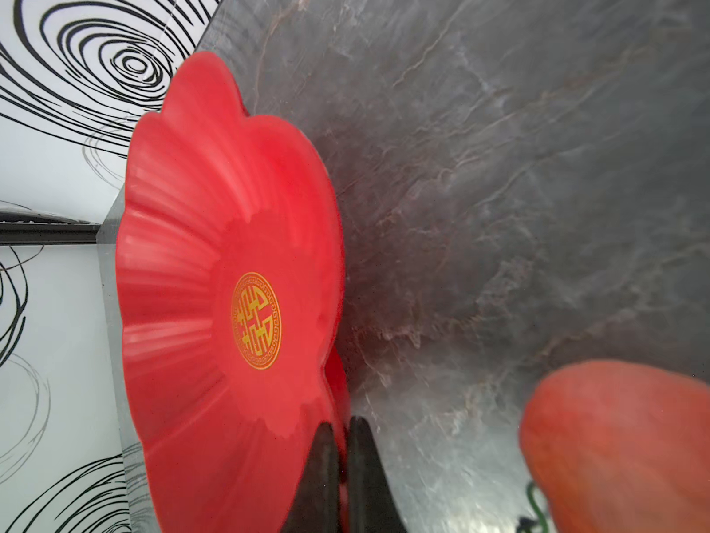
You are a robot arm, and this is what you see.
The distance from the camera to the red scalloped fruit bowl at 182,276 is 8.9 inches.
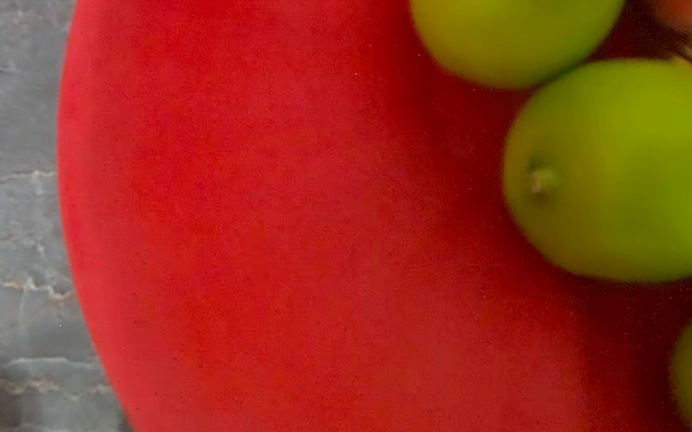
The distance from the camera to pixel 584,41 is 3.3 inches.
